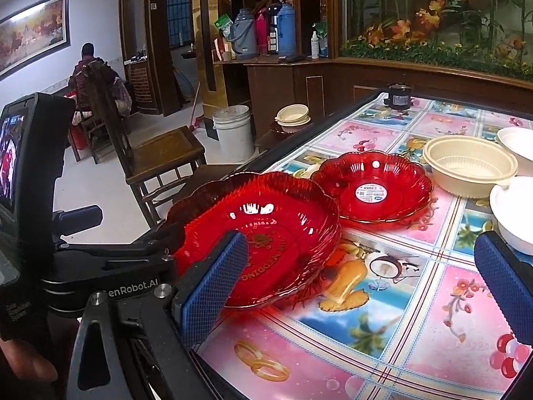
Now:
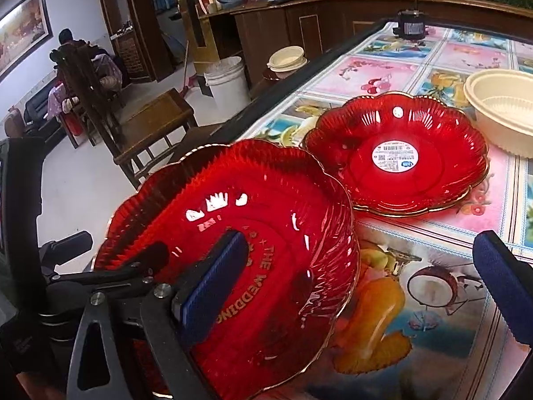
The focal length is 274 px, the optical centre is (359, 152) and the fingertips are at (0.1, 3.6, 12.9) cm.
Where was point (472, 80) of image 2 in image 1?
[430, 144]
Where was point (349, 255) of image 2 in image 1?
[335, 245]
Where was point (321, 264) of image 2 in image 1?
[317, 248]
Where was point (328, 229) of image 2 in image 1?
[325, 230]
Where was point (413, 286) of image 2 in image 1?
[373, 265]
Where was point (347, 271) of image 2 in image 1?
[333, 254]
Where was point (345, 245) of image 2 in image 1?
[333, 239]
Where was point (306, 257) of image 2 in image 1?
[308, 246]
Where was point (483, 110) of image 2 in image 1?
[433, 165]
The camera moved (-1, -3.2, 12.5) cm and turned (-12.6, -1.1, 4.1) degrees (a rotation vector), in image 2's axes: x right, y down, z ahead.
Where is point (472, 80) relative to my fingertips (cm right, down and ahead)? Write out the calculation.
Same point in image 1: (430, 144)
Lens distortion: too large to triangulate
Depth by eye: about 28.1 cm
Right of the camera: about 12.7 cm
Down from the camera: about -8.1 cm
From the fingertips = (right, down, depth) - fingertips = (12.7, -8.1, 28.1) - (0.1, 3.6, 12.9) = (12.6, -11.7, 15.2) cm
Would closing now pinch that exact spot? no
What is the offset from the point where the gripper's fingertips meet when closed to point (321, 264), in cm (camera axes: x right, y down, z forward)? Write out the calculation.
Same point in image 1: (317, 248)
Lens distortion: small
With the camera's turn undone = (317, 248) rotated by (12.6, 1.1, -4.1) degrees = (329, 186)
Disparity in y = 186 - 264 = -78 px
Pixels from centre = 186 - 152 = 34 px
Depth = (focal length * move down - pixels from centre * move ahead) / disparity = (274 * (-3.2) - 34 * 12.5) / (-78) = (-876.8 - 425) / (-78) = -1301.8 / (-78) = 16.7 cm
Right of the camera: about -2.5 cm
Down from the camera: about 7.3 cm
From the fingertips = (right, down, depth) - fingertips = (-2.5, 7.3, 16.7) - (0.1, 3.6, 12.9) = (-2.6, 3.7, 3.8) cm
Would closing now pinch that exact spot? no
